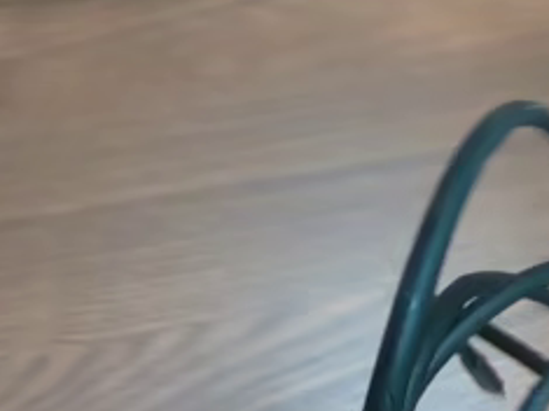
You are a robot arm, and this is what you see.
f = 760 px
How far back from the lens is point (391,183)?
51.5 cm
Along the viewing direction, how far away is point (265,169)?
51.8 cm
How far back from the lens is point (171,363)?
46.6 cm
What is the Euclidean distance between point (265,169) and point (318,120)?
5.3 cm
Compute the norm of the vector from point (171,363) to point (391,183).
18.4 cm
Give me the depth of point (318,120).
53.3 cm
